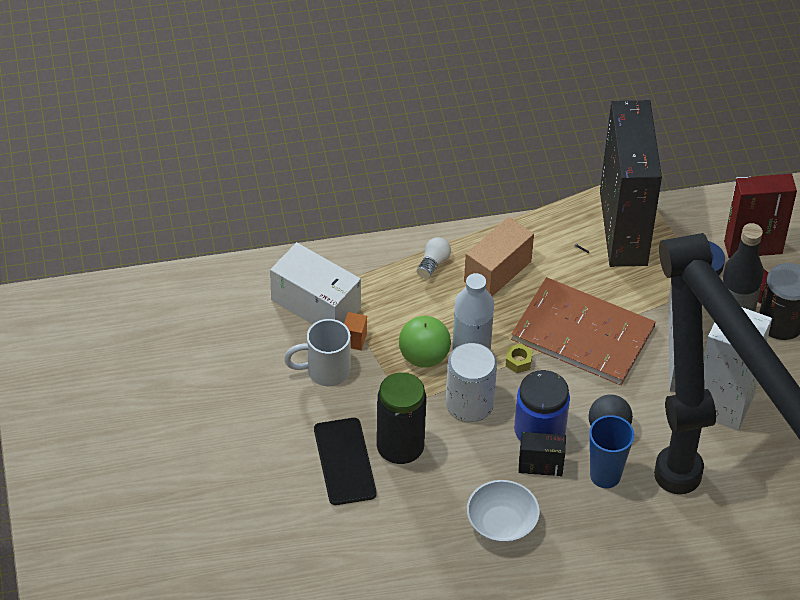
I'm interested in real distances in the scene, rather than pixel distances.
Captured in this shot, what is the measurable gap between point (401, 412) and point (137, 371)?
46.0cm

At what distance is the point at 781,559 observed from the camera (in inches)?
135.27

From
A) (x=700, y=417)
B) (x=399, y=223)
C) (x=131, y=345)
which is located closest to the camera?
(x=700, y=417)

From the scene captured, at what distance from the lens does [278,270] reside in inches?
143.92

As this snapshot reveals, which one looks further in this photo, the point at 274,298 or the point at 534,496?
the point at 274,298

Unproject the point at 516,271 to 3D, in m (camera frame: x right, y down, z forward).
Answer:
(0.186, -0.046, 3.749)

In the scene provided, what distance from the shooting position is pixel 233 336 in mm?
3673

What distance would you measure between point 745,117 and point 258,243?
1.138m

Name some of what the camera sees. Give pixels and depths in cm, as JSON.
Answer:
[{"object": "phone", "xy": [345, 461], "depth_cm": 352.0}]

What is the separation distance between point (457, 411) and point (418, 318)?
161mm

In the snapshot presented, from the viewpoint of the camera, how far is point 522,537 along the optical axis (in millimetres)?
3413

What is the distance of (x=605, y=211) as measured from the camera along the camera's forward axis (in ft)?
12.480

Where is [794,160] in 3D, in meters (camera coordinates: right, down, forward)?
(0.868, -0.307, 5.159)

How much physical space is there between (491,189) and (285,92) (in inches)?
21.08

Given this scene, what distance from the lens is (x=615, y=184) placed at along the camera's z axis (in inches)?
144.69

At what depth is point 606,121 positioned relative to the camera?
17.130 ft

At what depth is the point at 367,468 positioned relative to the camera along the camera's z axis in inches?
138.29

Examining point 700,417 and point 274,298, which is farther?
point 274,298
